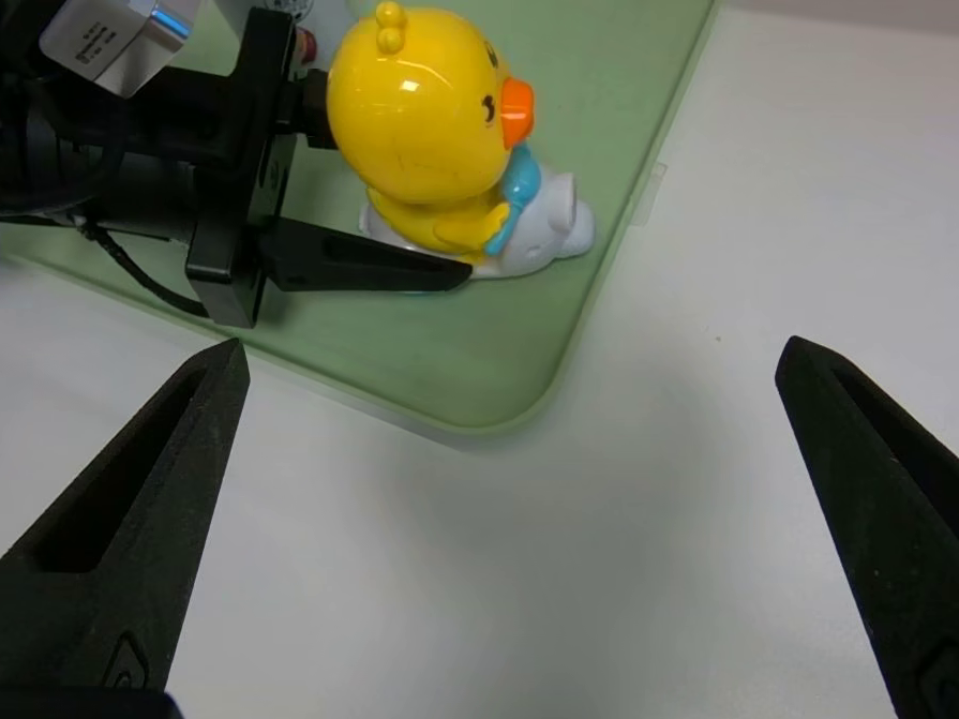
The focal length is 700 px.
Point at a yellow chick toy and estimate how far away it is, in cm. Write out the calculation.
Position in the image: (428, 103)
Opposite edges: (366, 182), (534, 102)
Span in the image = sqrt((534 - 366)^2 + (182 - 102)^2) = 186 px
True span ≈ 5.7 cm
Depth = focal length * true span / span in the image = 700 * 5.7 / 186 = 21.5 cm
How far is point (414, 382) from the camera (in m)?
0.282
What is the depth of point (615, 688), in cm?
22.9
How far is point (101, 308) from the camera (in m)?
0.339
